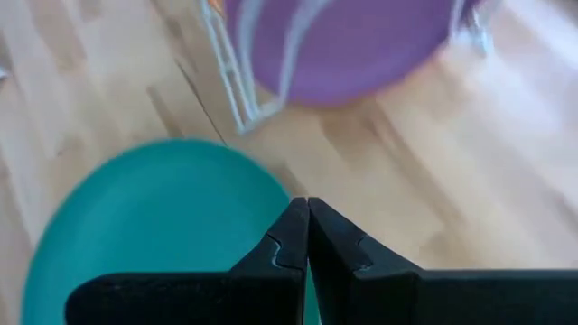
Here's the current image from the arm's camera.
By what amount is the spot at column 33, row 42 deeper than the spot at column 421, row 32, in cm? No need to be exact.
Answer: Roughly 13cm.
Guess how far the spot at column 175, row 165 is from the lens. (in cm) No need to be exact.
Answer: Roughly 28cm.
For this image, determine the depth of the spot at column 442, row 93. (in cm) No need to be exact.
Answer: Roughly 27cm.
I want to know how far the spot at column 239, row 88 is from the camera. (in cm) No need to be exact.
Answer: Roughly 30cm.
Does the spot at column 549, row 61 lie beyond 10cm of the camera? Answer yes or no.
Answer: Yes.
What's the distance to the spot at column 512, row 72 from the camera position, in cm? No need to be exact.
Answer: Roughly 27cm.
